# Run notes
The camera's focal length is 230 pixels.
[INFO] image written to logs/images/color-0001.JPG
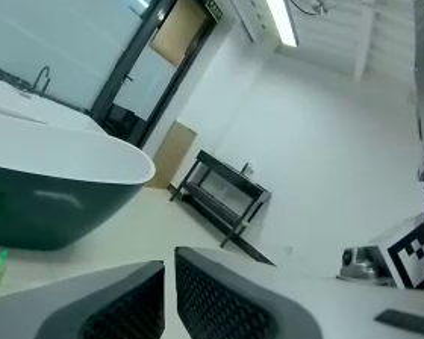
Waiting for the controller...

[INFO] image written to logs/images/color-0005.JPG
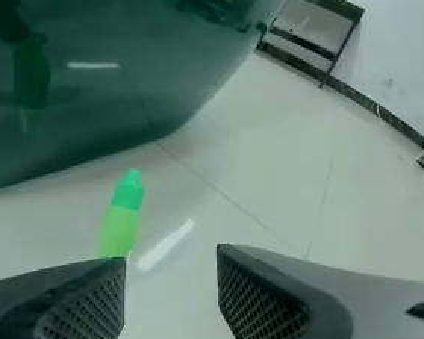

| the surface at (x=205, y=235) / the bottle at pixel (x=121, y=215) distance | 0.28 m |
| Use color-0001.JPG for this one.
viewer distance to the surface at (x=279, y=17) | 1.95 m |
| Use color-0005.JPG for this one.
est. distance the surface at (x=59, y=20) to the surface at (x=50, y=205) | 0.32 m |
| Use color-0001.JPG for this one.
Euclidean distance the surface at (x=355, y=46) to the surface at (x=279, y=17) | 1.07 m |
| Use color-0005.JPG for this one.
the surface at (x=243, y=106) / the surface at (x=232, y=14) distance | 0.64 m |
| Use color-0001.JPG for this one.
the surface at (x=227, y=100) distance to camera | 3.26 m |
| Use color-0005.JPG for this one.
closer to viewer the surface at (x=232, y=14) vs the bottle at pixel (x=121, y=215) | the bottle at pixel (x=121, y=215) |
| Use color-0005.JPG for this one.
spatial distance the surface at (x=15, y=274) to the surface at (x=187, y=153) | 0.48 m |
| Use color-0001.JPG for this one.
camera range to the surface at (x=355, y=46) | 2.29 m |
